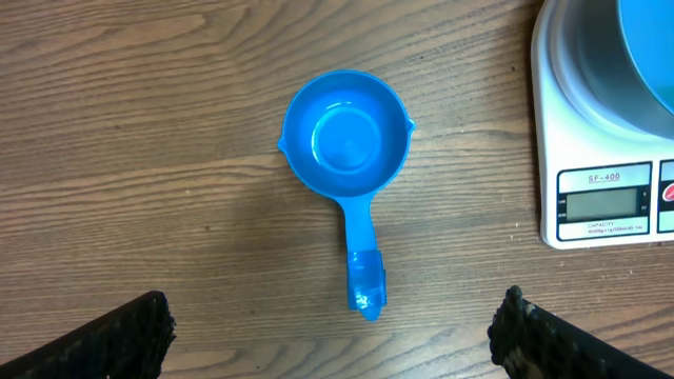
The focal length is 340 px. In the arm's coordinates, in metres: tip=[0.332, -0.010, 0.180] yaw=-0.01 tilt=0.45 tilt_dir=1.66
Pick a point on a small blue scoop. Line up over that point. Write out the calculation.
Small blue scoop: pixel (348, 137)
Spot straight below the gripper: (346, 237)
Offset right in the image ≈ -0.001 m
Offset up in the image ≈ 0.074 m
Image right, in the arm's axes = (cos(yaw), sin(yaw)) = (cos(-0.01), sin(-0.01)) = (1.000, -0.010)
Image up, in the arm's axes = (-sin(yaw), cos(yaw)) = (0.010, 1.000)
Move = offset right × image right + offset up × image up = -0.001 × (1.000, -0.010) + 0.074 × (0.010, 1.000) = (0.000, 0.074) m
Goal = tip + move = (0.332, -0.010) + (0.000, 0.074) = (0.332, 0.064) m
Distance to move = √(0.000² + 0.074²) = 0.074 m
Lined up to begin with (within 0.02 m)? 0.074 ≥ 0.02, so no
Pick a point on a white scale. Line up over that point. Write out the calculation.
White scale: pixel (605, 200)
Spot straight below the gripper: (346, 237)
Offset right in the image ≈ 0.193 m
Offset up in the image ≈ 0.027 m
Image right, in the arm's axes = (cos(yaw), sin(yaw)) = (cos(-0.01), sin(-0.01)) = (1.000, -0.010)
Image up, in the arm's axes = (-sin(yaw), cos(yaw)) = (0.010, 1.000)
Move = offset right × image right + offset up × image up = 0.193 × (1.000, -0.010) + 0.027 × (0.010, 1.000) = (0.193, 0.025) m
Goal = tip + move = (0.332, -0.010) + (0.193, 0.025) = (0.525, 0.015) m
Distance to move = √(0.193² + 0.025²) = 0.195 m
Lined up to begin with (within 0.02 m)? 0.195 ≥ 0.02, so no
